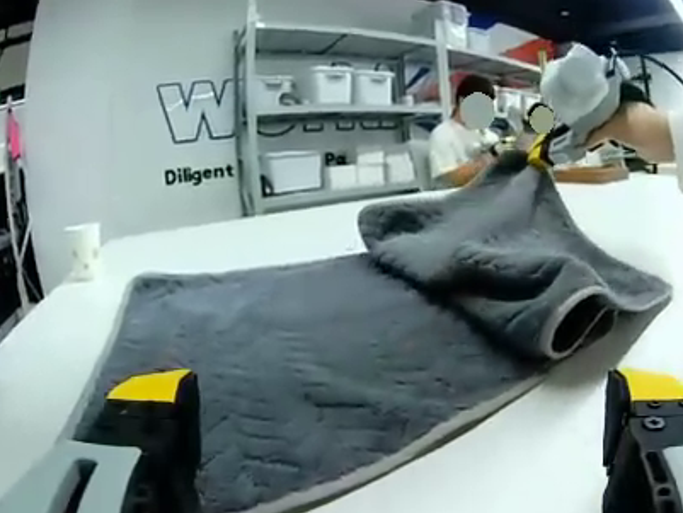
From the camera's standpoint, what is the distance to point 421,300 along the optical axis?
1.016ft

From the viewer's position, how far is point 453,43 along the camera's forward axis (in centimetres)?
259.8

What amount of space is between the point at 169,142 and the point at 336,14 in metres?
1.823

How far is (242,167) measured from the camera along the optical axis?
260.0 centimetres

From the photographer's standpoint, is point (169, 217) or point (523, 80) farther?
point (523, 80)

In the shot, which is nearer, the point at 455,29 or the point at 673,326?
the point at 673,326

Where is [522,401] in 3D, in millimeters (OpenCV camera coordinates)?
(93, 81, 166)

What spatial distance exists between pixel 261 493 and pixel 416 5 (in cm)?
402.8

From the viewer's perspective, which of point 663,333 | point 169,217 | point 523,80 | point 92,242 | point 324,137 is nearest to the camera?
point 663,333

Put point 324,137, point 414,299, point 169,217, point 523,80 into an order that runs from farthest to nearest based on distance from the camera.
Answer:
point 523,80, point 324,137, point 169,217, point 414,299

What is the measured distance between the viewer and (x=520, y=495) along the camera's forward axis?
108 millimetres

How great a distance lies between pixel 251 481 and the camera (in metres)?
0.134

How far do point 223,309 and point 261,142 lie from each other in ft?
8.455

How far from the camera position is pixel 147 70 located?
2.152m

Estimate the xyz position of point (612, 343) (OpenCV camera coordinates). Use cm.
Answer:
(18.0, 6.6, 18.9)

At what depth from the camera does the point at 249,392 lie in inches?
7.93

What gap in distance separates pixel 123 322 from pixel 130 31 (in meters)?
2.806

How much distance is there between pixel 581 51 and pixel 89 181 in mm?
2804

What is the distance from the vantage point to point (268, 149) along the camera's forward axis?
2.715 meters

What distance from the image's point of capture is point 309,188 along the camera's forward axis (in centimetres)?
255.7

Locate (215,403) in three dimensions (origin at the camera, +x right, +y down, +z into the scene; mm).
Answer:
(-75, 86, 189)

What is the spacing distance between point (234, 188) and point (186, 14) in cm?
147.9
